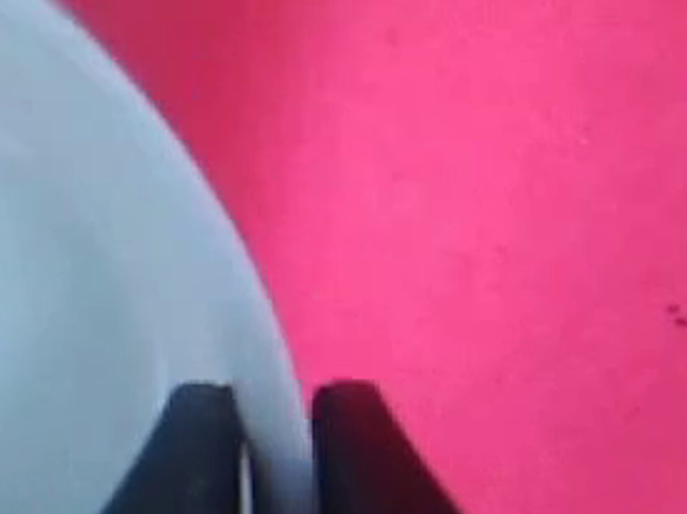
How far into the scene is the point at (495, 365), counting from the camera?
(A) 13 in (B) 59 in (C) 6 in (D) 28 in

C

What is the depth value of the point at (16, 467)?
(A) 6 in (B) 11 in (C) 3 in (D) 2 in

A

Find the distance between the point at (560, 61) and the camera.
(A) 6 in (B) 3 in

A

